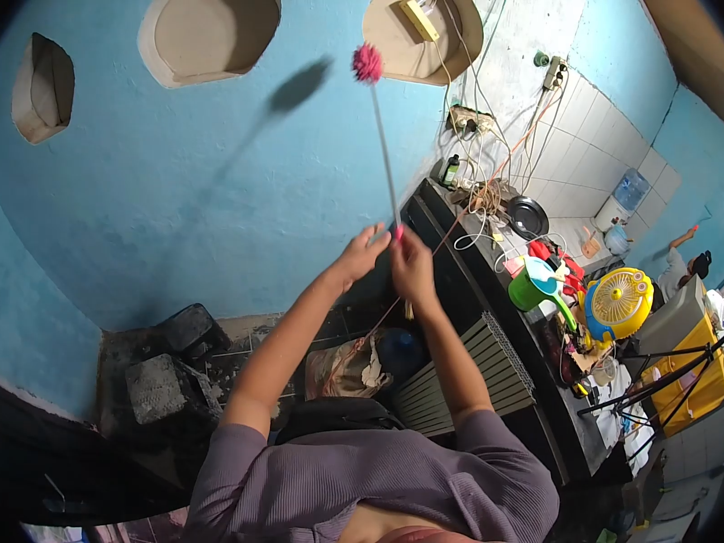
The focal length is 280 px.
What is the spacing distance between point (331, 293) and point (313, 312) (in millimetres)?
42

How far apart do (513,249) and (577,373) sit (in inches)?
19.73

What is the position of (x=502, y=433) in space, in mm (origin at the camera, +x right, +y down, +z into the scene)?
(188, 219, 295)

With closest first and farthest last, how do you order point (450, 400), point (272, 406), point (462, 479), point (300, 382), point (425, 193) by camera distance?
point (462, 479)
point (272, 406)
point (450, 400)
point (425, 193)
point (300, 382)

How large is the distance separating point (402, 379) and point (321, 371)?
1.314ft

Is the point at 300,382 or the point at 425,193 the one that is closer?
the point at 425,193

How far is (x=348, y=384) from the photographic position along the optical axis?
3.907ft

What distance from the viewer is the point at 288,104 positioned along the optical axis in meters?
0.716

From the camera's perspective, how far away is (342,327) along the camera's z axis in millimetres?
1662

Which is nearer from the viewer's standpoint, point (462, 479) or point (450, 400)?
point (462, 479)

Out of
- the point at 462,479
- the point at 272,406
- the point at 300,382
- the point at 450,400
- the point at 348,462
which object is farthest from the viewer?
the point at 300,382

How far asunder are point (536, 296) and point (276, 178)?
3.079ft

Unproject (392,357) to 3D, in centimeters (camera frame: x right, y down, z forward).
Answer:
(14.7, 41.1, 129.4)

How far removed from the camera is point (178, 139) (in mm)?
673

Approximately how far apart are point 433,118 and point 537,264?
624 millimetres

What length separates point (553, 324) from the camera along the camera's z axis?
26.74 inches

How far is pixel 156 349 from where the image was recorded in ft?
4.219

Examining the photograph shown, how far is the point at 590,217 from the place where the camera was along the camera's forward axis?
6.175 ft

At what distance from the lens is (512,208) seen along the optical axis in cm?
103.1

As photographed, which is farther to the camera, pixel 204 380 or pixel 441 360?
pixel 204 380

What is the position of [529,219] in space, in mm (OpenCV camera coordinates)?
(714, -217, 1019)

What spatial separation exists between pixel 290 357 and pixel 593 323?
33.35 inches

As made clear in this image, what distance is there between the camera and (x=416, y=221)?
3.881ft
